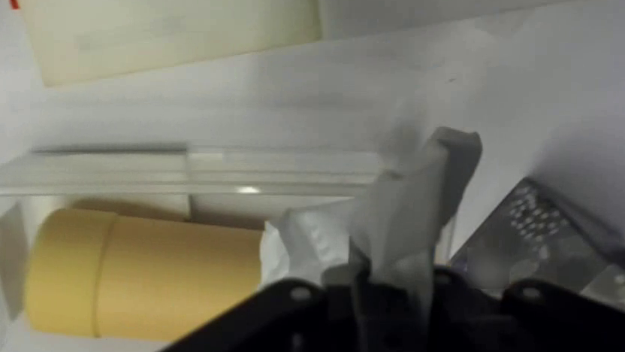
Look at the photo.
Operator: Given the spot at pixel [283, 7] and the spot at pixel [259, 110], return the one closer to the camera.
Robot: the spot at pixel [283, 7]
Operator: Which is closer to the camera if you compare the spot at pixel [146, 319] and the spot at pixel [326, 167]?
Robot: the spot at pixel [146, 319]
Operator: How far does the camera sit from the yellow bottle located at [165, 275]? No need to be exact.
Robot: approximately 0.37 m
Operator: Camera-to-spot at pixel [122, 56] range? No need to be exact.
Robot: approximately 0.35 m
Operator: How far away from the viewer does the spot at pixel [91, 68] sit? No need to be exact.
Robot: approximately 0.35 m
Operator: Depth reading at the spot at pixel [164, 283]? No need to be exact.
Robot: approximately 0.37 m
